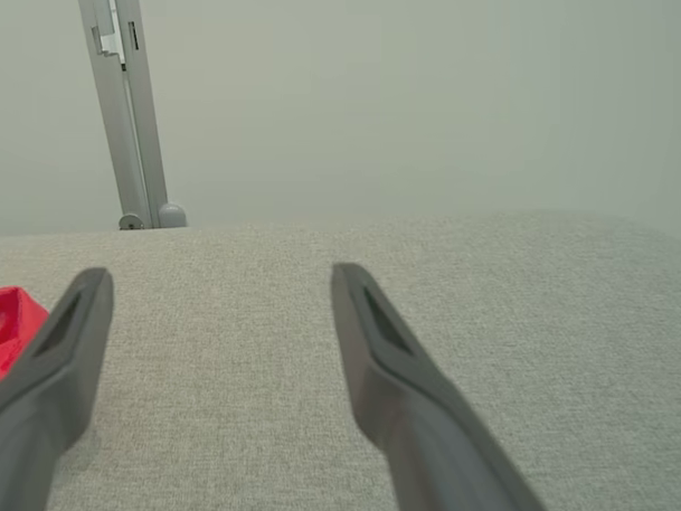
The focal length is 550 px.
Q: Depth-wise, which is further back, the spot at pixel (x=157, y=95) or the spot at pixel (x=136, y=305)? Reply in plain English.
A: The spot at pixel (x=157, y=95) is farther.
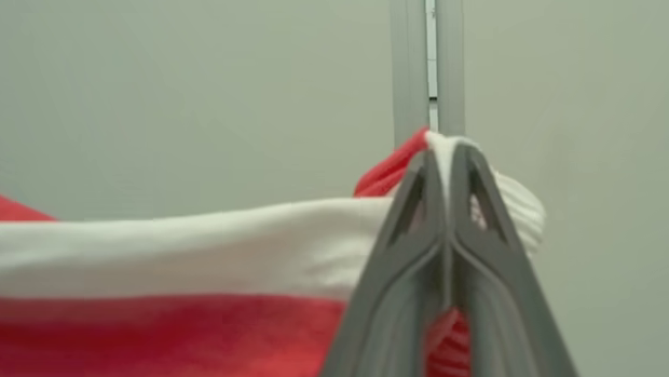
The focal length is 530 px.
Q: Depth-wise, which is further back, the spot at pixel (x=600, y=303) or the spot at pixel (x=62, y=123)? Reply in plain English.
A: The spot at pixel (x=62, y=123) is farther.
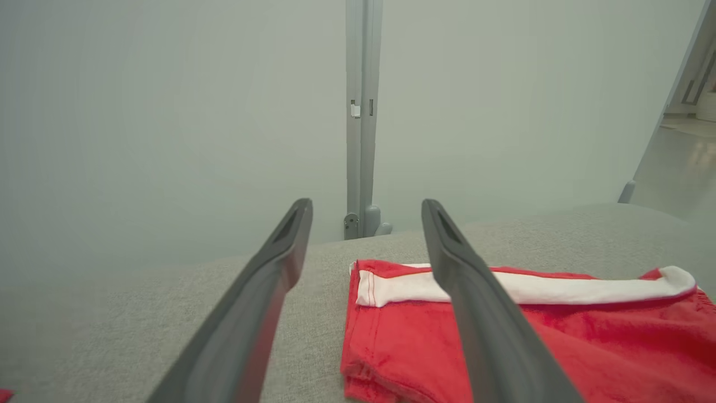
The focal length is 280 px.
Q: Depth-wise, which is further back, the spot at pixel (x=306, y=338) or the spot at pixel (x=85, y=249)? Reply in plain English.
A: The spot at pixel (x=85, y=249) is farther.
